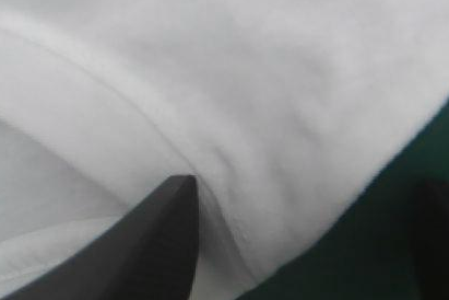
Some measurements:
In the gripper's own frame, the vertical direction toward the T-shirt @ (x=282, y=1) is up.
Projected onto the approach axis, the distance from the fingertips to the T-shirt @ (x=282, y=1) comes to 12 mm.
